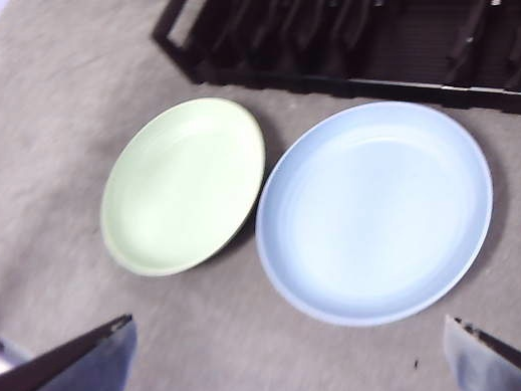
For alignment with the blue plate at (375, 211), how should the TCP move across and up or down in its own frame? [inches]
2.6 inches right; 1.9 inches down.
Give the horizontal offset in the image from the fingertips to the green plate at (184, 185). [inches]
5.1 inches left.
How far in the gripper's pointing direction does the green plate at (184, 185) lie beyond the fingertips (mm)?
382 millimeters.
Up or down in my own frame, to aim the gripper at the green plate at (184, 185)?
Down.
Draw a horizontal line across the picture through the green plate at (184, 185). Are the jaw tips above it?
No.
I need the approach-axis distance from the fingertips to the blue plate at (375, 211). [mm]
277 millimeters.
